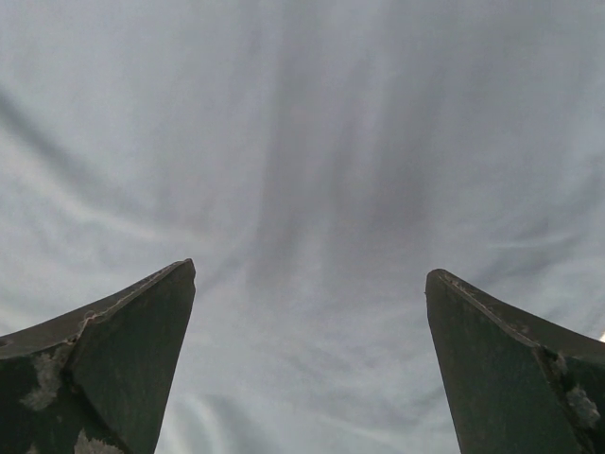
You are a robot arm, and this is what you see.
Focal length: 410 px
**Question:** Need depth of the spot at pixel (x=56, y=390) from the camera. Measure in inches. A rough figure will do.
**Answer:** roughly 3 inches

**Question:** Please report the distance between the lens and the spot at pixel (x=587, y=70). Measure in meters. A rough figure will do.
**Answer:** roughly 0.18 meters

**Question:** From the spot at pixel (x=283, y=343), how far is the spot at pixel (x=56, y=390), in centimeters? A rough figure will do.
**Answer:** roughly 18 centimeters

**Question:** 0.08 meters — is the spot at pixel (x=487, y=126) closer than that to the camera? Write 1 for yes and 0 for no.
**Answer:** 0

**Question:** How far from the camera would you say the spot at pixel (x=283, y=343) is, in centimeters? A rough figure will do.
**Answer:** roughly 24 centimeters

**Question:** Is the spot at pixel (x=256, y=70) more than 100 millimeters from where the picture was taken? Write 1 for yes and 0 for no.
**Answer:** 1

